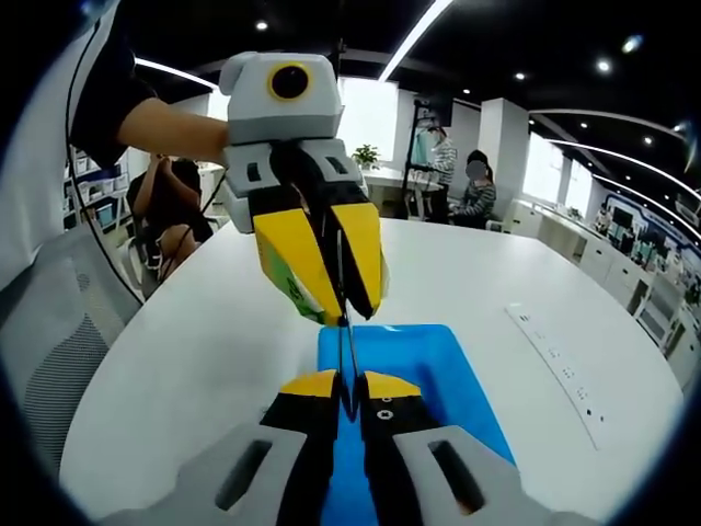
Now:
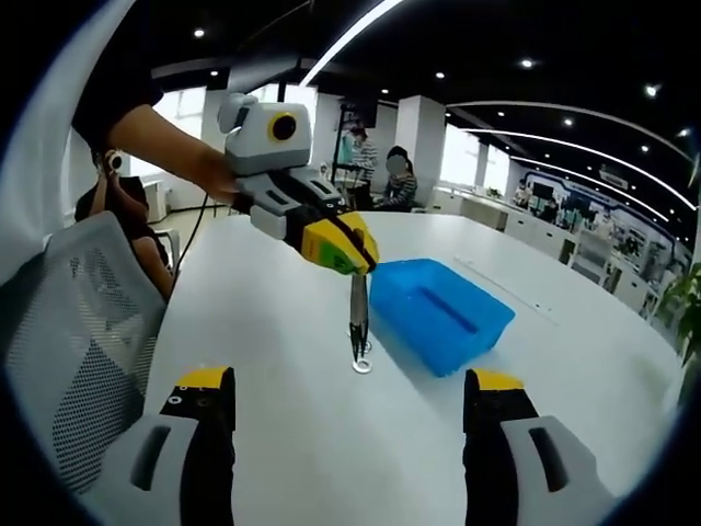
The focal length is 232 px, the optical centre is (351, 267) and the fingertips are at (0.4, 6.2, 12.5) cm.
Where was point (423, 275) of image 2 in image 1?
[427, 348]
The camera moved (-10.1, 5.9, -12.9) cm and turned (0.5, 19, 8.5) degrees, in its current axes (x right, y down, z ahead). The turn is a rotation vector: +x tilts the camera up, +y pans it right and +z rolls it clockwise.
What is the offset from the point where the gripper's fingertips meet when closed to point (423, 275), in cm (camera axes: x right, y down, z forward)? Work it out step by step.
Same point in image 1: (427, 348)
Lens distortion: small
Without the rotation = (427, 348) rotated by (-0.5, -19, -8.5) degrees = (358, 340)
Parallax in x = 358 - 423 = -65 px
Pixels from centre = 358 - 351 = 7 px
Depth = (focal length * move right - pixels from centre * move ahead) / parallax = (232 * (-10.1) - 7 * (-12.9)) / (-65) = (-2343.2 - (-90.3)) / (-65) = -2252.9 / (-65) = 34.7 cm
Right of the camera ≈ 11.0 cm
Down from the camera ≈ 1.3 cm
Offset = (right, down, depth) - fingertips = (11.0, 1.3, 34.7) - (0.4, 6.2, 12.5) = (10.6, -4.9, 22.2) cm
Would closing now pinch that exact spot? no
